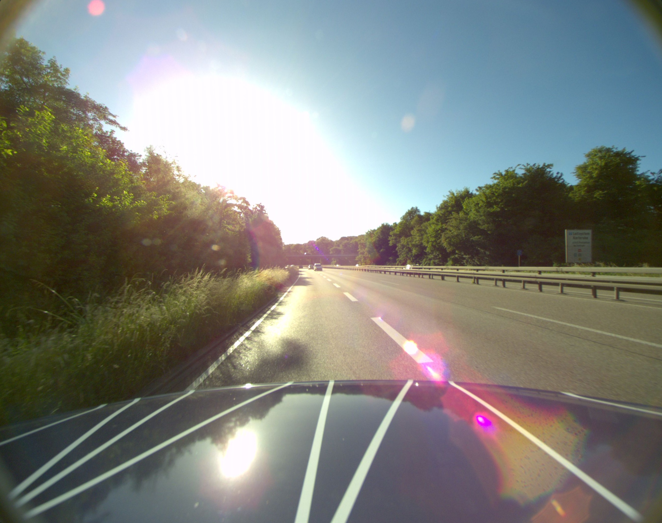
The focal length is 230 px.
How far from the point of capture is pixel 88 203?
7820 millimetres

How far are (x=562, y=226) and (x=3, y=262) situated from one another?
136 feet

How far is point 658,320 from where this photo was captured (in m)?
5.72

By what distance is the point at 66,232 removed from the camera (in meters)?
6.58

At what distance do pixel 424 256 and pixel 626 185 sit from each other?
31.4 metres

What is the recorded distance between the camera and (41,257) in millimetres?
5669

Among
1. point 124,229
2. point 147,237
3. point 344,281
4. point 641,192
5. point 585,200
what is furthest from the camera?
point 585,200

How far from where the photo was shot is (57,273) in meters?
6.01

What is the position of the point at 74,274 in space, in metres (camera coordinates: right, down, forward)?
(-7.07, 0.29, 6.39)

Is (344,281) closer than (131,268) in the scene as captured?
No

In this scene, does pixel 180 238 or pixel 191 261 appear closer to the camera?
pixel 180 238

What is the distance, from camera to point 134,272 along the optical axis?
8.74 metres

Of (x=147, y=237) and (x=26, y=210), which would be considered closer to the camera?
(x=26, y=210)

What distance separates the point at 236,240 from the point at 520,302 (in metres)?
19.8

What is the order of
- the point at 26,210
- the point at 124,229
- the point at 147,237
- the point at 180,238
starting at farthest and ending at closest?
the point at 180,238 > the point at 147,237 > the point at 124,229 > the point at 26,210

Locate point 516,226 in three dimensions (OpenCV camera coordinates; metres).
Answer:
(23.25, -4.78, 29.38)

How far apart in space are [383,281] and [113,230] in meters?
17.4

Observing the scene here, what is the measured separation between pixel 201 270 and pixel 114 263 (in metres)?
5.16

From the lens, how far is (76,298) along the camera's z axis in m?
6.45

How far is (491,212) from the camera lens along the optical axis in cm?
3151

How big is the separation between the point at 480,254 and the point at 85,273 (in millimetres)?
41779

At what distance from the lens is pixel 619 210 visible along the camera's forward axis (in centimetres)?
2818

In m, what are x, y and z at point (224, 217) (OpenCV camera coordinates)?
(-16.60, -7.24, 35.89)
